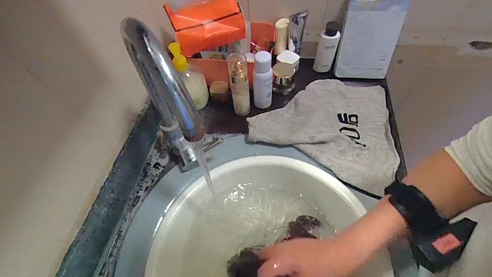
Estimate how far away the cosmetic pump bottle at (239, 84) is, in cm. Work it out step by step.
Opposite edges: (235, 52), (243, 116)
True span ~ 14.3 cm
Span in the image = sqrt((243 - 235)**2 + (116 - 52)**2) = 64 px
Focal length ~ 240 px
Depth = focal length * true span / span in the image = 240 * 14.3 / 64 = 53.6 cm
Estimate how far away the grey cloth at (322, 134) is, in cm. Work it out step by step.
Opposite edges: (247, 118), (392, 181)
True span ~ 36.1 cm
Span in the image = sqrt((392 - 247)**2 + (181 - 118)**2) = 158 px
Depth = focal length * true span / span in the image = 240 * 36.1 / 158 = 54.8 cm
